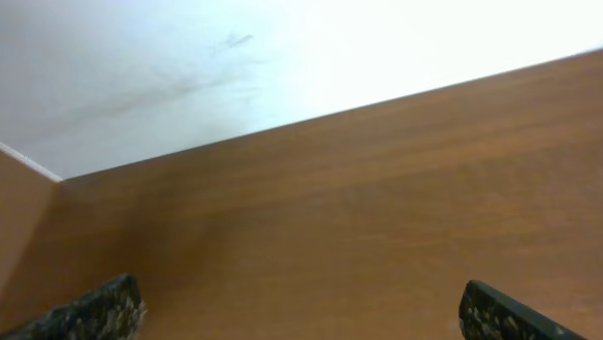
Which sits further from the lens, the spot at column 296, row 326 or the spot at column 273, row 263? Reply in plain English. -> The farther one is the spot at column 273, row 263.
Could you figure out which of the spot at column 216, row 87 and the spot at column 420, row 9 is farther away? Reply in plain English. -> The spot at column 216, row 87 is farther.
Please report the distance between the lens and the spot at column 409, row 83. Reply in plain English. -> The depth is 20.6 inches.
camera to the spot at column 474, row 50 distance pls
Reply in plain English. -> It's 18.7 inches away.
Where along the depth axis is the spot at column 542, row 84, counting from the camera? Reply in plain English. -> Depth: 18.4 inches.
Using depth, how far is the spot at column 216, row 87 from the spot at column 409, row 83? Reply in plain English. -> My estimate is 11.9 inches.
